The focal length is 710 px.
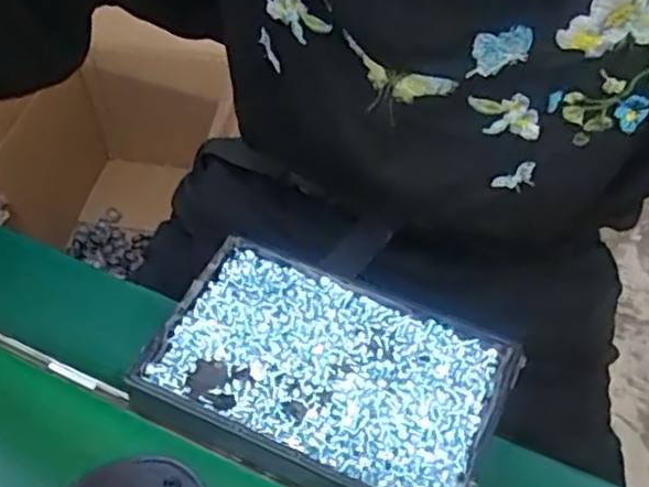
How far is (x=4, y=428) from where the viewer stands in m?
0.249

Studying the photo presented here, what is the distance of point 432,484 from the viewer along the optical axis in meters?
0.254

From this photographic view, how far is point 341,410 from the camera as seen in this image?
0.274 m

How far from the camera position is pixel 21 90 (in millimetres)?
387

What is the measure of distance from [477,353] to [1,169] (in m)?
0.918

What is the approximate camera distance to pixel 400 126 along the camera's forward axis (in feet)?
1.087

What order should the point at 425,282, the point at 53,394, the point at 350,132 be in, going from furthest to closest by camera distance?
the point at 425,282
the point at 350,132
the point at 53,394

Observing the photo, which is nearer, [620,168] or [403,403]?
[403,403]

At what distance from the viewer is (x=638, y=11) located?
25.5 centimetres

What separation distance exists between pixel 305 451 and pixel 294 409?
0.063 feet

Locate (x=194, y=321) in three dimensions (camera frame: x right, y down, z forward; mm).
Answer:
(-55, 33, 293)

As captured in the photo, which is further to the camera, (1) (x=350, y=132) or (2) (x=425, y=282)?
(2) (x=425, y=282)

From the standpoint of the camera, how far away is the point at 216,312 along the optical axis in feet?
0.975

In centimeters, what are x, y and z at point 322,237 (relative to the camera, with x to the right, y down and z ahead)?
(-0.2, -0.4, 44.0)

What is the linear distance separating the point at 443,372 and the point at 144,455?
12.3 cm

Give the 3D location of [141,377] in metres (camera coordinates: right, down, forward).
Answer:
(-0.073, 0.053, 0.274)

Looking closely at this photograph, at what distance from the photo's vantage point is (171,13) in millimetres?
393

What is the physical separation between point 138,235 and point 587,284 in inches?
35.86

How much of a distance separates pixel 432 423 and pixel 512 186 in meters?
0.122

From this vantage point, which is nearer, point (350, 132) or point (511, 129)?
point (511, 129)

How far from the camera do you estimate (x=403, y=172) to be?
13.72 inches

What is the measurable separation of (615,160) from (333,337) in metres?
0.141

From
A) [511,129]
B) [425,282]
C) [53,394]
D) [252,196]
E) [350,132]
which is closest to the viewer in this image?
[53,394]
